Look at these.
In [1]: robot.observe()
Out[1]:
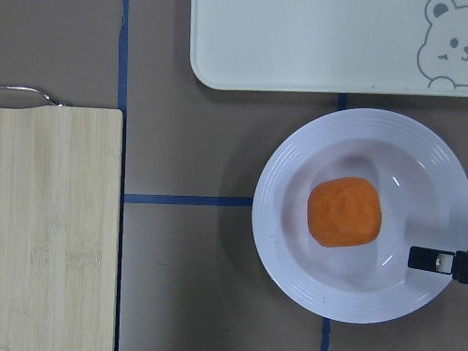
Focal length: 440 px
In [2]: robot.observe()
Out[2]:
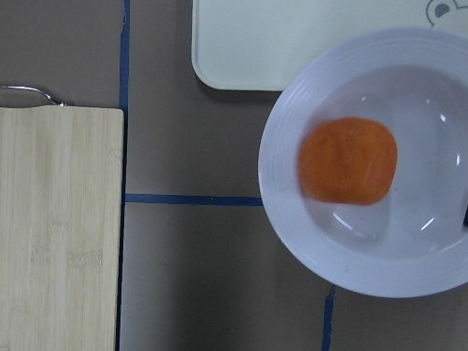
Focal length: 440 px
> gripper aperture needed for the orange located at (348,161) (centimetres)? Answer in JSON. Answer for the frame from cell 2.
{"value_cm": 9.9}
